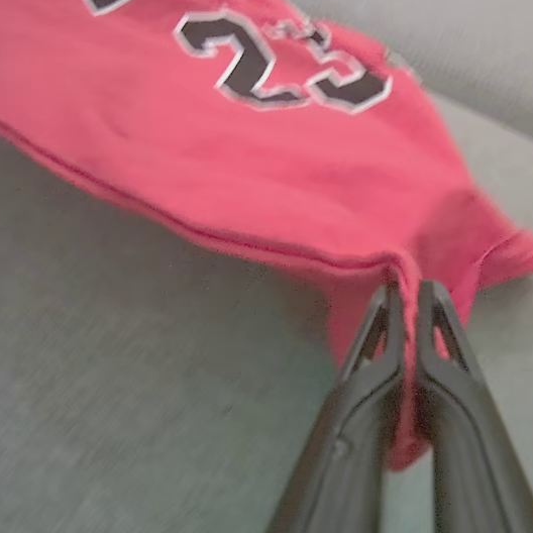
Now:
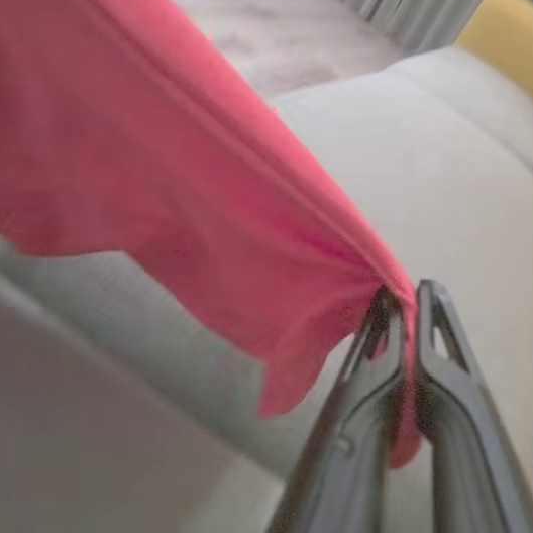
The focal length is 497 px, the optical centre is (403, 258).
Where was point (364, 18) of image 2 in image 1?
out of view
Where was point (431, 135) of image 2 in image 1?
out of view
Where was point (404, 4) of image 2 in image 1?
out of view
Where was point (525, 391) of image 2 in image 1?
out of view
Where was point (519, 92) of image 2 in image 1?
out of view
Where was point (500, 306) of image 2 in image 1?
out of view
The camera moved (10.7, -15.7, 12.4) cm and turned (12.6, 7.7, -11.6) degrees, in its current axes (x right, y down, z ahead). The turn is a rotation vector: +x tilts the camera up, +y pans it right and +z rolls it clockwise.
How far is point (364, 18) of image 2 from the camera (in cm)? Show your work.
Match in image 1: out of view, so can't triangulate
Estimated depth ≈ 329.8 cm
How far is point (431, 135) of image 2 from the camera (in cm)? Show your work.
Match in image 1: out of view, so can't triangulate
Estimated depth ≈ 96.9 cm
